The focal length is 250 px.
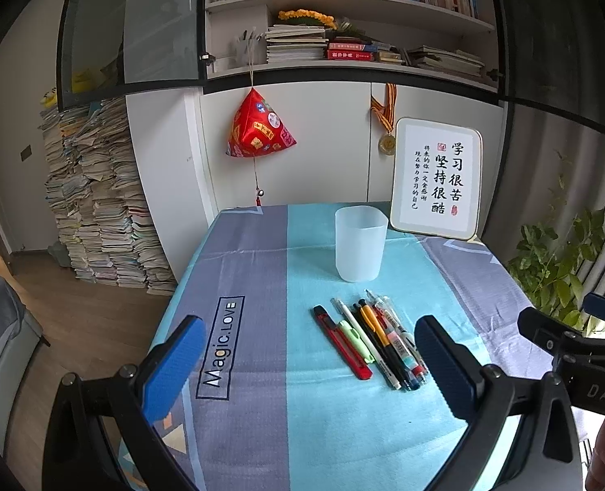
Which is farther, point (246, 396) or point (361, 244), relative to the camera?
point (361, 244)

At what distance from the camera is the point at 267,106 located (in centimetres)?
60.7

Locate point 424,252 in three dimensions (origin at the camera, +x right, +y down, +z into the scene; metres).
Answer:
(0.224, 0.012, 0.421)

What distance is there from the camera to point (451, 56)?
0.593m

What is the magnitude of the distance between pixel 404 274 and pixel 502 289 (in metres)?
0.184

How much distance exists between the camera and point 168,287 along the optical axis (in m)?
1.090

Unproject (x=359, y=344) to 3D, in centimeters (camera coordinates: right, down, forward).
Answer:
(6.5, 11.4, 26.8)

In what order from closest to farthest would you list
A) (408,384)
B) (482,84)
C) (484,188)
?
(408,384) → (482,84) → (484,188)

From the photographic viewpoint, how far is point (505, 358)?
21.7 centimetres

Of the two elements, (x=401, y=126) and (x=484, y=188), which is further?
(x=484, y=188)

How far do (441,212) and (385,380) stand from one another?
360 mm

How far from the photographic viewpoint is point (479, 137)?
0.395 m

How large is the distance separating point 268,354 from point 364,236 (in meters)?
0.192

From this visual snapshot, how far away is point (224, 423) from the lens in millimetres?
197

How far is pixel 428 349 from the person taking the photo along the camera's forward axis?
0.290 feet

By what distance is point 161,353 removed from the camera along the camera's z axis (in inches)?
2.99

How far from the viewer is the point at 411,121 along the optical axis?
43.8 cm

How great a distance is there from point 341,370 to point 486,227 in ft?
3.295

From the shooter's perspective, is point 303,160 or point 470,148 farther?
point 303,160

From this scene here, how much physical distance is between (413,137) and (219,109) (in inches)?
22.10

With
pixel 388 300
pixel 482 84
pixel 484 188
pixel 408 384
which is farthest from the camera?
pixel 484 188

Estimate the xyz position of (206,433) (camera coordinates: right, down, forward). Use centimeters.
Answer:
(-9.9, 18.9, 18.6)

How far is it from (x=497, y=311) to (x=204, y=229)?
851 mm
